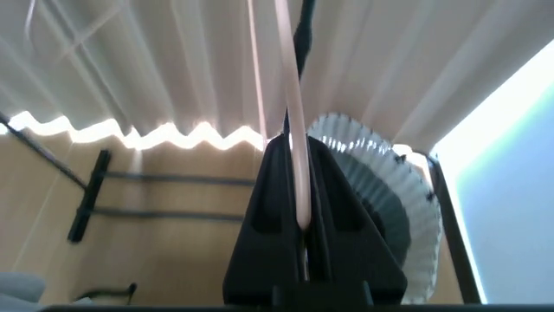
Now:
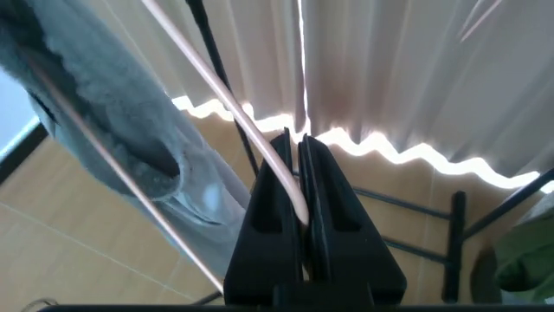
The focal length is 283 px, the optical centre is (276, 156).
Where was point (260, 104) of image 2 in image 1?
[74, 111]
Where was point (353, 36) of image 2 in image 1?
[135, 39]
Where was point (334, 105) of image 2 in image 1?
[151, 104]
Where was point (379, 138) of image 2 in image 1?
[206, 128]
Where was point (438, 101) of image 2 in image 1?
[238, 89]
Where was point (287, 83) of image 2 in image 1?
[93, 89]
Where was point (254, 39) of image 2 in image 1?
[29, 46]
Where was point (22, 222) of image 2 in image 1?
out of view
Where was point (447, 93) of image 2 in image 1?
[242, 81]
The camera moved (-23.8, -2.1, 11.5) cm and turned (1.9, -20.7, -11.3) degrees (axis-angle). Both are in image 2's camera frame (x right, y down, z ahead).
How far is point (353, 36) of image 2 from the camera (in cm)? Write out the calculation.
In image 1: (135, 39)
Lens distortion: small
Corrected for the turn = (135, 39) rotated by (-1.9, 20.7, 11.3) degrees = (269, 46)
Parallax in x = 269 - 353 = -84 px
Pixels from centre = 269 - 276 = -7 px
Depth = (focal length · move right - pixels from centre · move ahead) / parallax = (283 · (-23.8) - (-7) · 11.5) / (-84) = (-6735.4 - (-80.5)) / (-84) = -6654.9 / (-84) = 79.2 cm
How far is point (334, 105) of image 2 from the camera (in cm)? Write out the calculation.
In image 1: (151, 104)
Lens distortion: small
Corrected for the turn = (151, 104) rotated by (-1.9, 20.7, 11.3) degrees = (271, 105)
Parallax in x = 271 - 334 = -63 px
Pixels from centre = 271 - 276 = -5 px
Depth = (focal length · move right - pixels from centre · move ahead) / parallax = (283 · (-23.8) - (-5) · 11.5) / (-63) = (-6735.4 - (-57.5)) / (-63) = -6677.9 / (-63) = 106.0 cm
